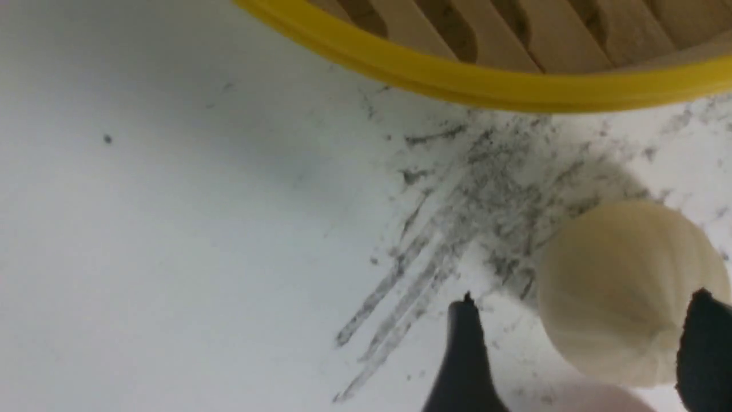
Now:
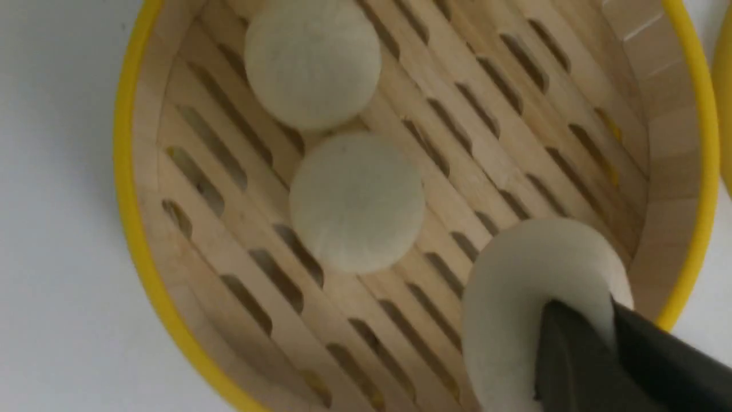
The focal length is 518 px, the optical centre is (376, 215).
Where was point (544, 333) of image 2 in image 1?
on the gripper
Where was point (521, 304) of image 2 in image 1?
moved
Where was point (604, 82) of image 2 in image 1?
out of view
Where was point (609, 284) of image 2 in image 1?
moved
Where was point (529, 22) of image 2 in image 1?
out of view
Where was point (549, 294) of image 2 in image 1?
moved
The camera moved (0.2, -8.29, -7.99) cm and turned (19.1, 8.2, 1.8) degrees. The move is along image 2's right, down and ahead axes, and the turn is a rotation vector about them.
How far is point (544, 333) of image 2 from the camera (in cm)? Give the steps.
In image 1: it moves with the camera, so can't triangulate
Depth by eye: about 10.4 cm
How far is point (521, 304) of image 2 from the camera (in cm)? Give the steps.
In image 1: it moved, so can't triangulate
Depth by eye: about 10.9 cm
